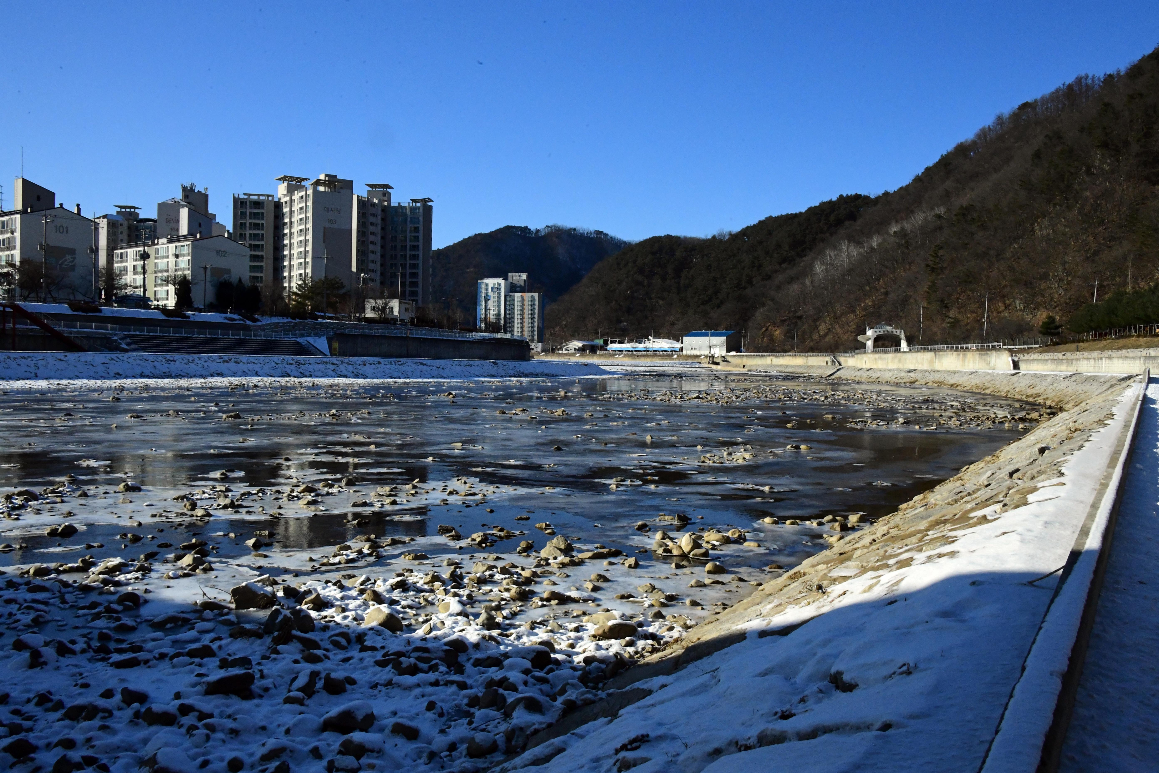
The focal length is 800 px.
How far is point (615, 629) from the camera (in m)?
5.29
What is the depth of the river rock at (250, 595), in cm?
567.6
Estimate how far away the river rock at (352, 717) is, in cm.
402.0
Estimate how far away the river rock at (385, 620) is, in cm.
535.2
